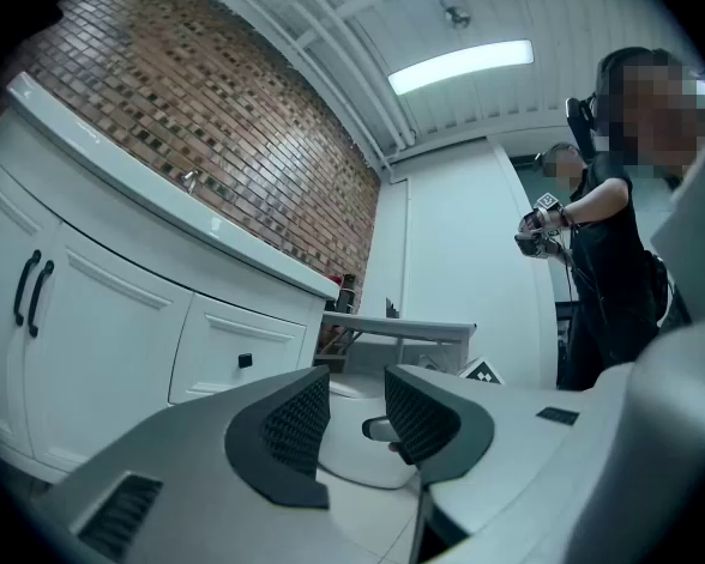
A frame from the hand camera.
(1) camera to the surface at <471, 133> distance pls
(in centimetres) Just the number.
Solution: 137.4
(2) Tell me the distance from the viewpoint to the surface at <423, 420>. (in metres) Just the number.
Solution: 0.064
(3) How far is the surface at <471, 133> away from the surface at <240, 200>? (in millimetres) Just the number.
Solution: 2278
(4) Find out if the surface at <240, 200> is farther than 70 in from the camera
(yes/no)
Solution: No.
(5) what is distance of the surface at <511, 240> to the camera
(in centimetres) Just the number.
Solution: 98.9
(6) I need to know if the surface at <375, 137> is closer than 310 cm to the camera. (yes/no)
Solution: Yes.
